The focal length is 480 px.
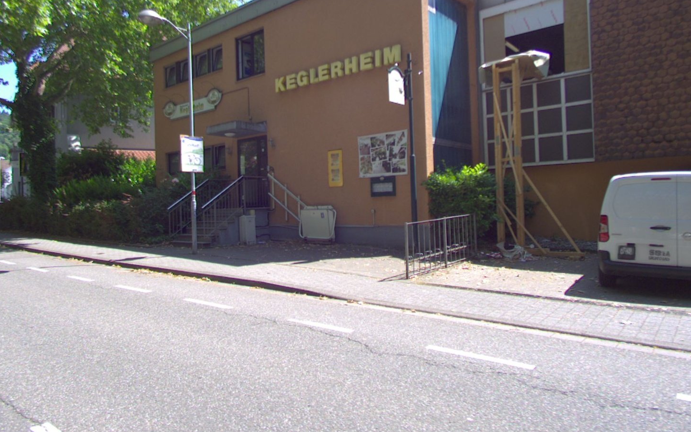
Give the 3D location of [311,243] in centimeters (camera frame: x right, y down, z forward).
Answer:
(-98, 76, 1340)

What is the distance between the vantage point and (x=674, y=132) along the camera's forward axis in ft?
36.0

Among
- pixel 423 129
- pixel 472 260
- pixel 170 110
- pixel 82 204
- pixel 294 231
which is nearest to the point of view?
pixel 472 260

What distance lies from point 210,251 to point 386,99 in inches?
243

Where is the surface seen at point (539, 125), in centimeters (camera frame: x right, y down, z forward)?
(522, -240, 1316)

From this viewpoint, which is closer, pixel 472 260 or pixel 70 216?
pixel 472 260

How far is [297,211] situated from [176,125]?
7099mm

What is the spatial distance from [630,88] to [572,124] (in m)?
1.51

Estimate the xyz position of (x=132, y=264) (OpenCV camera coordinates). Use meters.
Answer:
(-5.07, 1.14, 11.07)

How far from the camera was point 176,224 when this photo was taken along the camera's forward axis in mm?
15041

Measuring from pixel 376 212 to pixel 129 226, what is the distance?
740cm

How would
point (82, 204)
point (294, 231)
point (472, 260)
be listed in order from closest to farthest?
1. point (472, 260)
2. point (294, 231)
3. point (82, 204)

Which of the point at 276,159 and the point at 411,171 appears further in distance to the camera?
the point at 276,159

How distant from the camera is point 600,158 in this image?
1176 centimetres

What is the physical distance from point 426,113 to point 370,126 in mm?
1601

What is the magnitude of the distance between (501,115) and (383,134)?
3.82 m

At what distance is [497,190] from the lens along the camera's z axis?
11967mm

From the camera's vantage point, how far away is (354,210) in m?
12.9

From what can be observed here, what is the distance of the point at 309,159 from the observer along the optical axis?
1375 cm

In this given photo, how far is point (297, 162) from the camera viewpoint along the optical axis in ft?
46.1

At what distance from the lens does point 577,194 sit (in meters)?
12.9

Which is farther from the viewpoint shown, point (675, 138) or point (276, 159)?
point (276, 159)

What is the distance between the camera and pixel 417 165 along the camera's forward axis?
1157 centimetres
